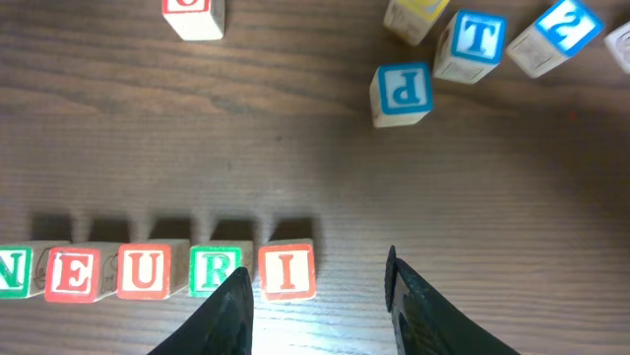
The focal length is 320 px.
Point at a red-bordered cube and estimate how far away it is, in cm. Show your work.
Pixel: (285, 256)
Opposite edges: (261, 273), (314, 268)
Size in pixels = √((314 - 261)² + (273 - 268)²) = 53 px
True size ≈ 3.0 cm
Depth = focal length · true size / size in pixels = 320 · 3.0 / 53 = 18.1 cm
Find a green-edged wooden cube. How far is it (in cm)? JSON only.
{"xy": [218, 256], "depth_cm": 18.0}
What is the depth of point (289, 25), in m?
0.224
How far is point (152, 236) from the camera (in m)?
0.213
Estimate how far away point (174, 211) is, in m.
0.214
